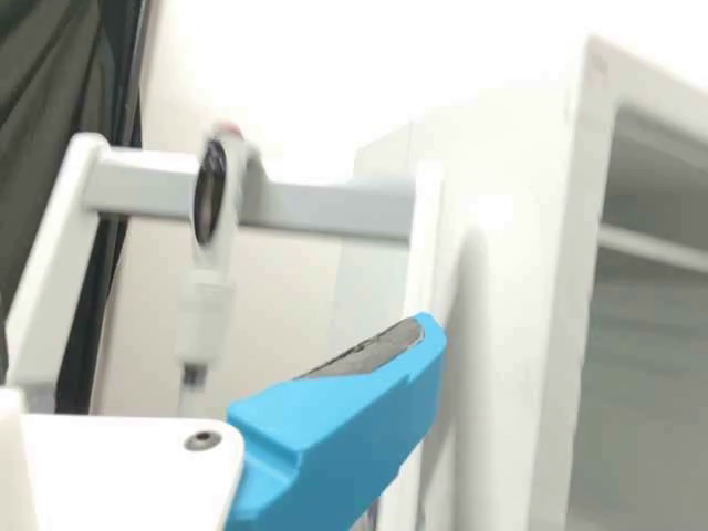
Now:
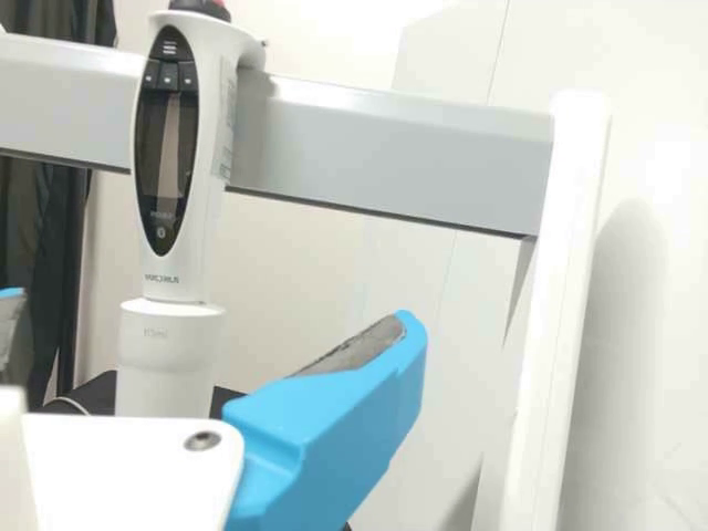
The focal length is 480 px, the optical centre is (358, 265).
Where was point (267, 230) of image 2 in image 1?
[262, 317]
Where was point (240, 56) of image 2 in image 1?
[249, 159]
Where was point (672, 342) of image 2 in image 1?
[494, 301]
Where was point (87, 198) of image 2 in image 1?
[107, 295]
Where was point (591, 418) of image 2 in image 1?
[463, 362]
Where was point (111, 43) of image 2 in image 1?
hidden
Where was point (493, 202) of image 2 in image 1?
[386, 226]
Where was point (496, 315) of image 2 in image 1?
hidden
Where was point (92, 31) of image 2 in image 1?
hidden
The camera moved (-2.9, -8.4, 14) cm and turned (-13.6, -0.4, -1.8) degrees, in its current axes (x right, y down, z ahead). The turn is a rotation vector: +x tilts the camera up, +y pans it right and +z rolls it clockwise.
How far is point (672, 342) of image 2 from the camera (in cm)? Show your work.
In image 1: (494, 301)
Lens distortion: small
Without the rotation = (494, 301) rotated by (13.6, 0.4, 1.8) degrees = (500, 191)
Disparity in x = 500 − 672 = -172 px
Pixels from centre = 500 − 358 = 142 px
Depth = (focal length × move right − pixels from centre × move ahead) / disparity = (480 × (-2.9) − 142 × 14) / (-172) = (-1392 − 1988) / (-172) = -3380 / (-172) = 19.7 cm
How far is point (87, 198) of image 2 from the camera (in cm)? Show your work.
In image 1: (107, 295)
Lens distortion: small
Without the rotation = (107, 295) rotated by (13.6, 0.4, 1.8) degrees = (108, 172)
Disparity in y = 172 − 198 = -26 px
Pixels from centre = 172 − 265 = -93 px
Depth = (focal length × move down − pixels from centre × move ahead) / disparity = (480 × (-8.4) − (-93) × 14) / (-26) = (-4032 − (-1302)) / (-26) = -2730 / (-26) = 105.0 cm
